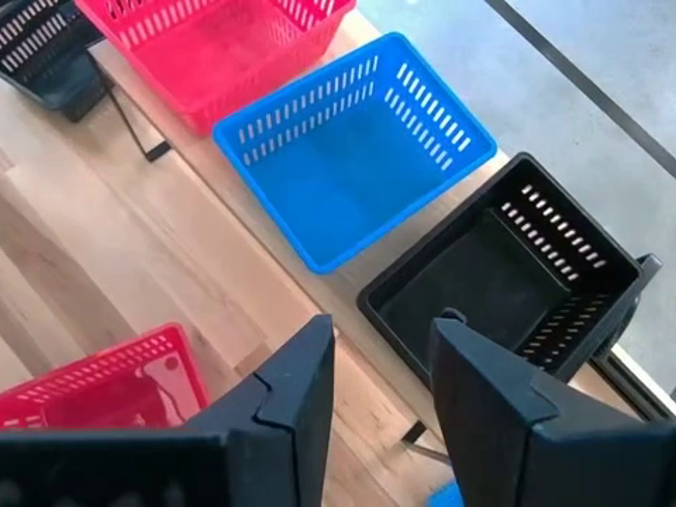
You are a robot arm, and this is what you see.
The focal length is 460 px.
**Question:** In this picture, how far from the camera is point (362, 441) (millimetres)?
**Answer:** 426 millimeters

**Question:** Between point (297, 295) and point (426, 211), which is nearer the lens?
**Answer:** point (426, 211)

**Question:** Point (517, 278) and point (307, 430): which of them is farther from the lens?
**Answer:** point (517, 278)

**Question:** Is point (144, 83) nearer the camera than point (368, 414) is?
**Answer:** yes

